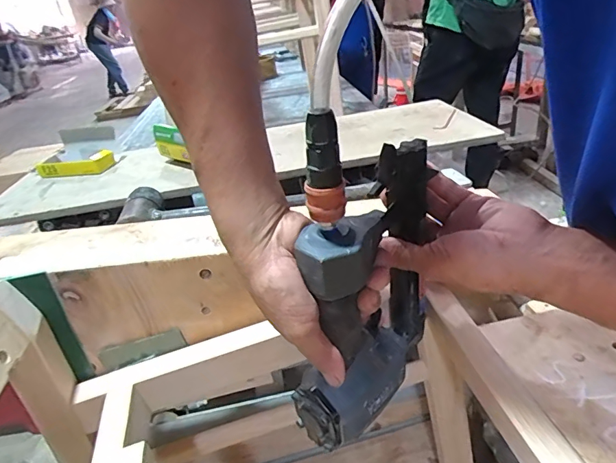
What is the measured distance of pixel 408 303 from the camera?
1.478 feet

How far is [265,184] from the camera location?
0.337m

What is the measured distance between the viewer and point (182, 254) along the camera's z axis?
0.456 metres

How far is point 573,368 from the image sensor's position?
0.378m

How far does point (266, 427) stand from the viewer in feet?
1.777

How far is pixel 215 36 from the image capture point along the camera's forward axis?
0.976 feet

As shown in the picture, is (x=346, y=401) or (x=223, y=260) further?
(x=223, y=260)

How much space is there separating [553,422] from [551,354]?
77 mm

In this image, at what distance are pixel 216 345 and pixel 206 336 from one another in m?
0.020

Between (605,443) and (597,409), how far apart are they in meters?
0.030

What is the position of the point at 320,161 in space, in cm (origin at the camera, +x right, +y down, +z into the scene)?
(0.8, -4.5, 29.2)

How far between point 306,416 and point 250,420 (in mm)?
173

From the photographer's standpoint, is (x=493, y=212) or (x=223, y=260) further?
(x=223, y=260)

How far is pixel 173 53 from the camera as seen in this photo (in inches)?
11.67

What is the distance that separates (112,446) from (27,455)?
44.18 inches

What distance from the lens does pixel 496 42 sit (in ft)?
4.710

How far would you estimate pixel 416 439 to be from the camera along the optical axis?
79.0 centimetres

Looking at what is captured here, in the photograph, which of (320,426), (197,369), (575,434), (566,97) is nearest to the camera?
(566,97)

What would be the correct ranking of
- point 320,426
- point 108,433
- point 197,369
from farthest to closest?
1. point 197,369
2. point 108,433
3. point 320,426

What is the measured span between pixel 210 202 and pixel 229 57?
0.101m

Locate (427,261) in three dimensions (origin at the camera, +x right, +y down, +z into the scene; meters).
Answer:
(0.095, 0.024, 0.360)

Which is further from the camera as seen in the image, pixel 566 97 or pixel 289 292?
pixel 289 292

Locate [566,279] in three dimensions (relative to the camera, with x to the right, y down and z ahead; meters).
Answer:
(0.173, 0.032, 0.302)
